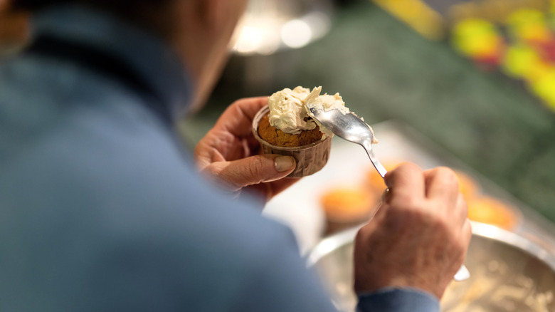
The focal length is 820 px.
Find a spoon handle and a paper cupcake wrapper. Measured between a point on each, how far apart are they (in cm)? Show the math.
Spoon handle: at (382, 172), depth: about 64.2 cm
Paper cupcake wrapper: at (299, 153), depth: about 66.9 cm
Gap in the image plane: about 6.6 cm
Depth gap = 66.9 - 64.2 = 2.7 cm
Straight-line distance = sqrt(gap in the image plane^2 + depth gap^2) = sqrt(6.6^2 + 2.7^2) = 7.1 cm
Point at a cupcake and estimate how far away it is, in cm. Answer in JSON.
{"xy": [296, 127], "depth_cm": 66.3}
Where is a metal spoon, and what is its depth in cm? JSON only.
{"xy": [362, 138], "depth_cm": 65.5}
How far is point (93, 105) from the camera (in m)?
0.522
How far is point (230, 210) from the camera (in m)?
0.518
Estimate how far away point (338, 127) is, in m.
0.652
